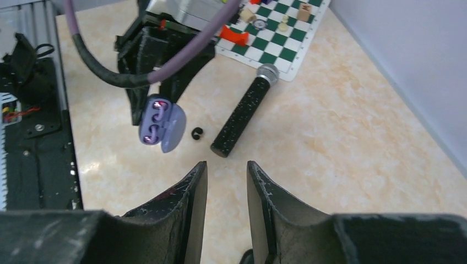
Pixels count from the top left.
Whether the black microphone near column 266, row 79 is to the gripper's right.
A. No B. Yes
B. Yes
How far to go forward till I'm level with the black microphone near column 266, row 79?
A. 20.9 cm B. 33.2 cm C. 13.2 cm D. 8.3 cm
B. 33.2 cm
